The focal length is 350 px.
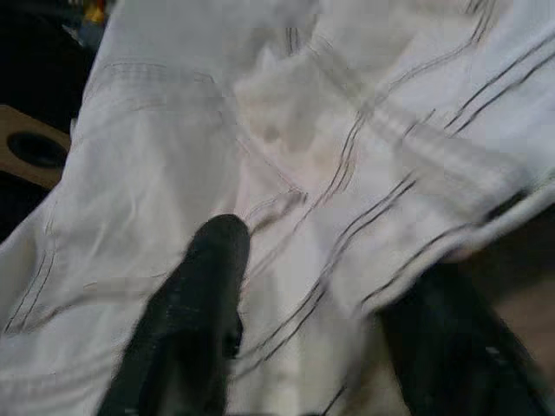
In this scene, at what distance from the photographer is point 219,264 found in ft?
0.248

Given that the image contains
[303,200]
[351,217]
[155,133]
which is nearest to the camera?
[351,217]

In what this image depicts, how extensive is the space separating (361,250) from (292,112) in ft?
0.374

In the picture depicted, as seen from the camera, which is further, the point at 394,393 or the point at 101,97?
the point at 101,97

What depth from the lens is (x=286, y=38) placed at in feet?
0.701

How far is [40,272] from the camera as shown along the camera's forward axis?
7.20 inches

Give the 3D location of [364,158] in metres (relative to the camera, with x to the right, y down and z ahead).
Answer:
(0.032, -0.019, 0.131)

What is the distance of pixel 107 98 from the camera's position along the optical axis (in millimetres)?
218

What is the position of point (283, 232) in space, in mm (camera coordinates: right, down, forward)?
(2, 9, 145)

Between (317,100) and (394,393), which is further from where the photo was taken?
(317,100)

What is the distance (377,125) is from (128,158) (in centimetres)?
14.2

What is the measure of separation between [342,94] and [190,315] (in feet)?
0.452

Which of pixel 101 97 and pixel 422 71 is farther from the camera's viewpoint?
pixel 101 97

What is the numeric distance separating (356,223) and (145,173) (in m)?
0.144

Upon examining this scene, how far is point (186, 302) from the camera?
2.55 inches

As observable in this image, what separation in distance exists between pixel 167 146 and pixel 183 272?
15.0 centimetres

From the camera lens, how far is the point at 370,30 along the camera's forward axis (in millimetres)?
167

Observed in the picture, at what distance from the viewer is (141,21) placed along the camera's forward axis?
228 mm

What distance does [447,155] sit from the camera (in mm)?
86

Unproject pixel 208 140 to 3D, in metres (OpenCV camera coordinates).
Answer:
(-0.041, -0.041, 0.211)

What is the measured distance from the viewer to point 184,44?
0.232 meters

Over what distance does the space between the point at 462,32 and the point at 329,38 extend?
0.065 meters

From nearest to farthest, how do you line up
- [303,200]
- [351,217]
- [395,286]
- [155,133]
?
[395,286] → [351,217] → [303,200] → [155,133]
